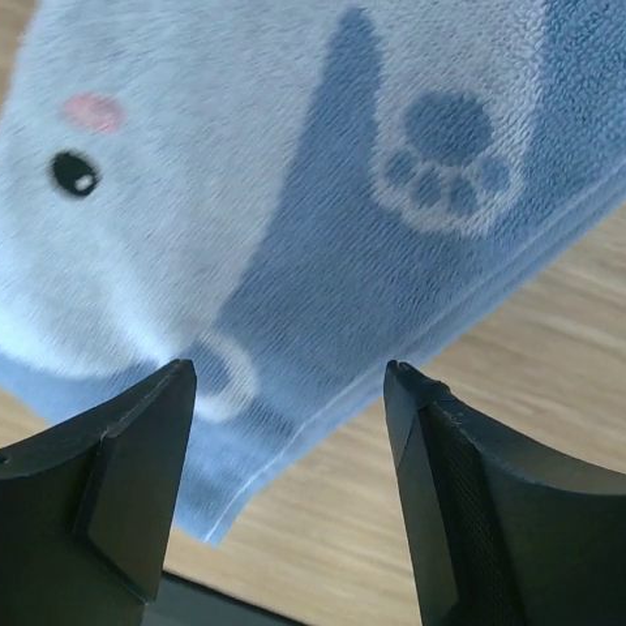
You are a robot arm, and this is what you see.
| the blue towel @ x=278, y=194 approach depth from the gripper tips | 4 cm |
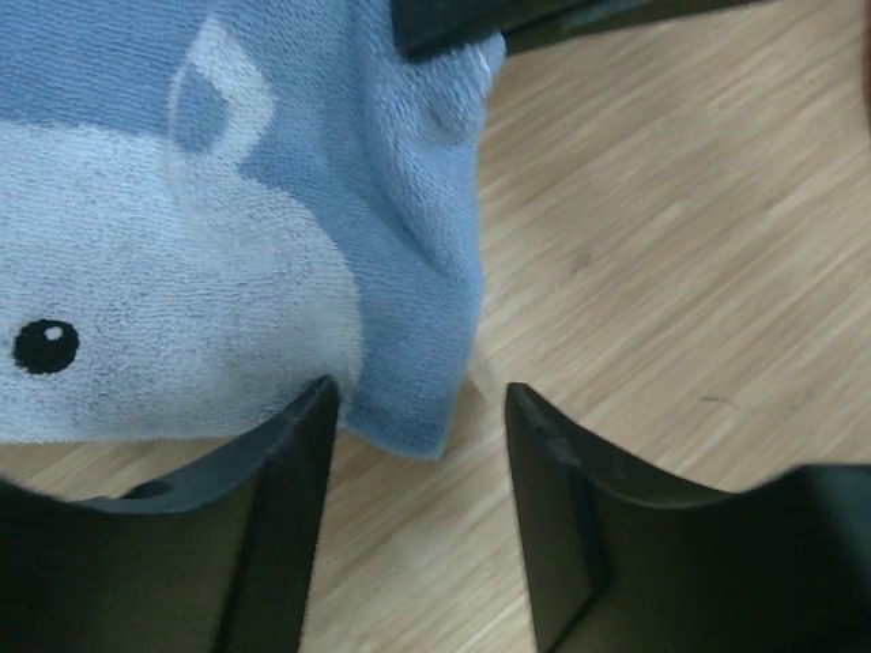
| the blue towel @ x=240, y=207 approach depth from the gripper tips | 3 cm |
